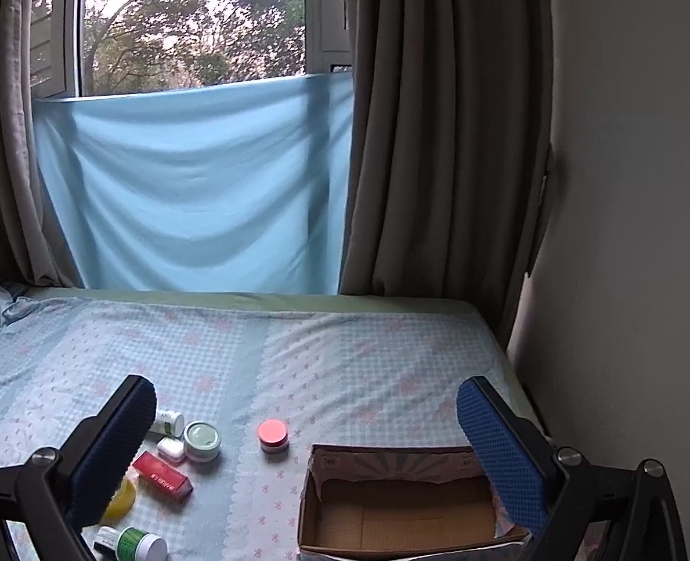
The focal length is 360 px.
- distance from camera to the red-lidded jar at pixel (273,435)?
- about 22.4 in
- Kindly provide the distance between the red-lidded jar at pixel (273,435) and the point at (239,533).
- about 7.4 in
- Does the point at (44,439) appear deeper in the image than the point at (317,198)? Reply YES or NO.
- NO
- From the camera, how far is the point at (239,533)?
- about 16.9 in
